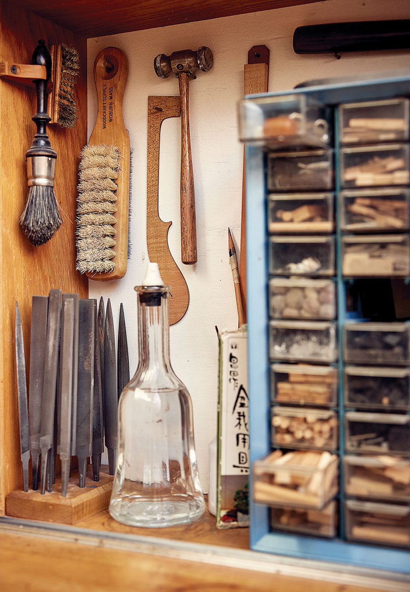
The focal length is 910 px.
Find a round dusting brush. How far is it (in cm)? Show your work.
Position in the image: (41, 167)
Endpoints: (39, 245), (41, 39)
Span in pixels = √((41 - 39)² + (245 - 39)²) = 206 px
Actual span ≈ 20.8 cm
Depth = focal length · actual span / span in pixels = 910 · 20.8 / 206 = 91.9 cm
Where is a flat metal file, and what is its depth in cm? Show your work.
Position in the image: (50, 382)
Endpoints: (43, 494), (55, 289)
Span in pixels = √((55 - 43)² + (494 - 289)²) = 205 px
Actual span ≈ 20.3 cm
Depth = focal length · actual span / span in pixels = 910 · 20.3 / 205 = 90.1 cm
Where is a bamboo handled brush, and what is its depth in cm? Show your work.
Position in the image: (105, 177)
Endpoints: (101, 280), (112, 47)
Span in pixels = √((112 - 101)² + (280 - 47)²) = 233 px
Actual span ≈ 25.5 cm
Depth = focal length · actual span / span in pixels = 910 · 25.5 / 233 = 99.6 cm
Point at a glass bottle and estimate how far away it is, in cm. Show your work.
Position in the image: (155, 429)
Endpoints: (153, 263), (156, 526)
Span in pixels = √((156 - 153)² + (526 - 263)²) = 263 px
Actual span ≈ 25.6 cm
Depth = focal length · actual span / span in pixels = 910 · 25.6 / 263 = 88.6 cm
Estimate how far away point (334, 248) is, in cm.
78.3
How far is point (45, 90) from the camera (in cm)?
92.7
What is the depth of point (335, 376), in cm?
78.3
